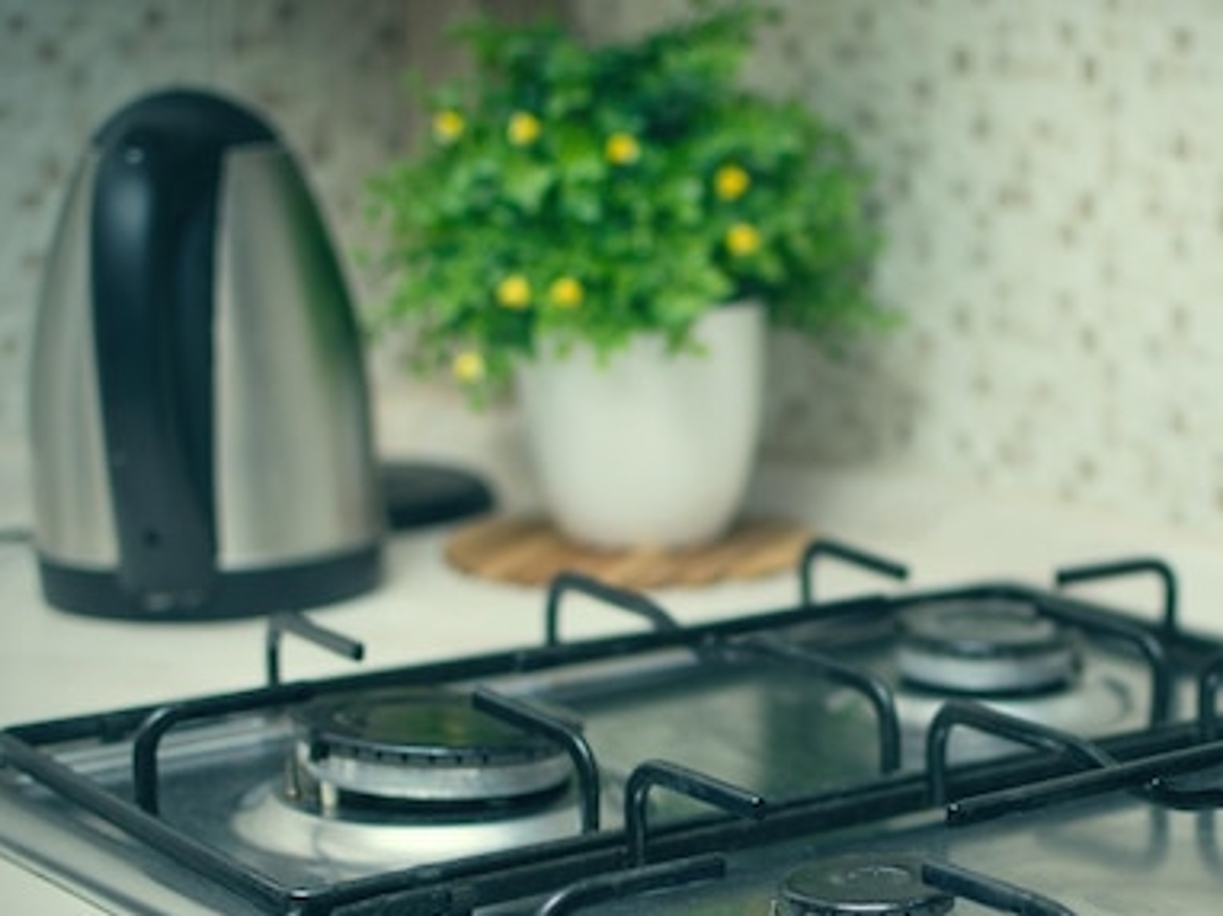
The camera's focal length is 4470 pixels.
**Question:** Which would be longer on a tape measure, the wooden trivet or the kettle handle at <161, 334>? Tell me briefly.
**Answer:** The kettle handle comes out bigger.

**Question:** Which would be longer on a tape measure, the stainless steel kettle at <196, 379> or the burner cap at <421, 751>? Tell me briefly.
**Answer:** The stainless steel kettle comes out bigger.

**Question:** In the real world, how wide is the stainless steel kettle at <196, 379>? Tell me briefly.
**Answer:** Probably around 0.15 m.

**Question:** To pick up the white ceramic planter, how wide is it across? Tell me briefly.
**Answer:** About 0.12 m across.

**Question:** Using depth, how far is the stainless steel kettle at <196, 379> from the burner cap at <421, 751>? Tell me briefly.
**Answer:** They're about 0.36 m apart.

